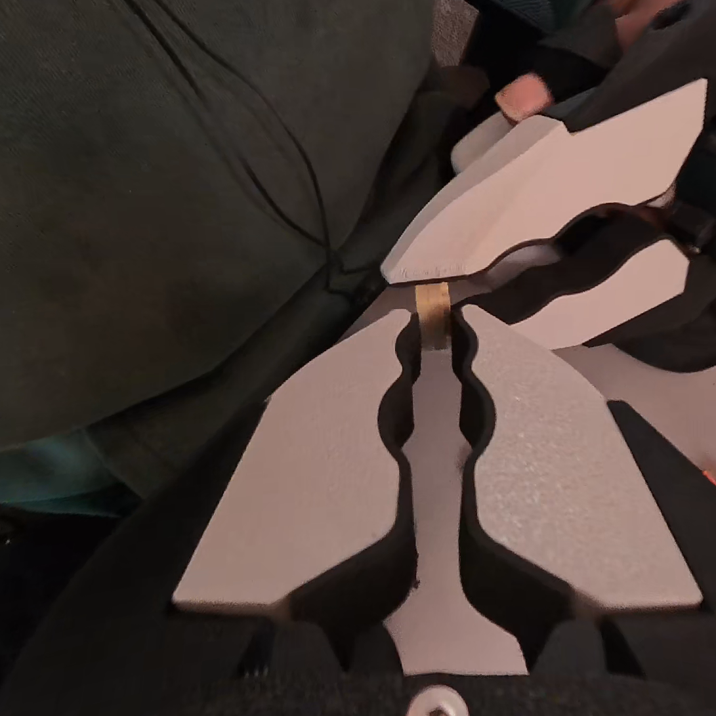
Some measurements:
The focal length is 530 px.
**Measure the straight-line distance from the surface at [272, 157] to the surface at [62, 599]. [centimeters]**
16.4 centimeters

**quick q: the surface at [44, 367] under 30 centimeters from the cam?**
yes

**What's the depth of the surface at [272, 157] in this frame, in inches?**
7.8 inches

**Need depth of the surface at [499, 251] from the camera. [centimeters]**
12.8 centimeters

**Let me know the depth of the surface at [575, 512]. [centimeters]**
7.1 centimeters

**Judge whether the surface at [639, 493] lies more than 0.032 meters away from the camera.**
yes

